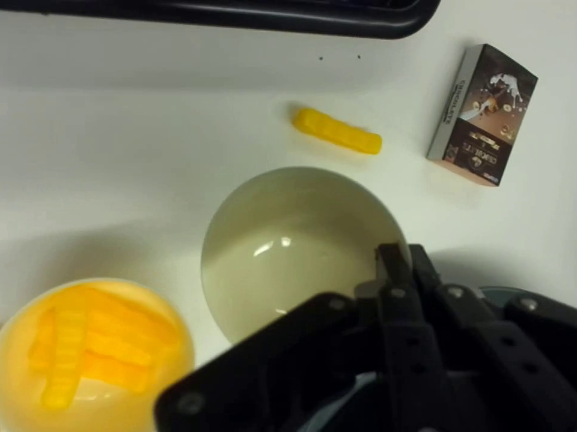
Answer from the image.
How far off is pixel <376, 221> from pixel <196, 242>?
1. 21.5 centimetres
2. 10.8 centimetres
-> 2
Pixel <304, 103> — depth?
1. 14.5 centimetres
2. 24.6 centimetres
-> 2
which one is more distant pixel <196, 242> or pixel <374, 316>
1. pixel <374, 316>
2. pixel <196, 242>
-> 2
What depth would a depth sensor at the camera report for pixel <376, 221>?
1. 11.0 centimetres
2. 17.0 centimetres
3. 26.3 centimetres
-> 2
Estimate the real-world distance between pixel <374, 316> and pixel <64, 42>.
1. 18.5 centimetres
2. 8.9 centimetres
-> 1
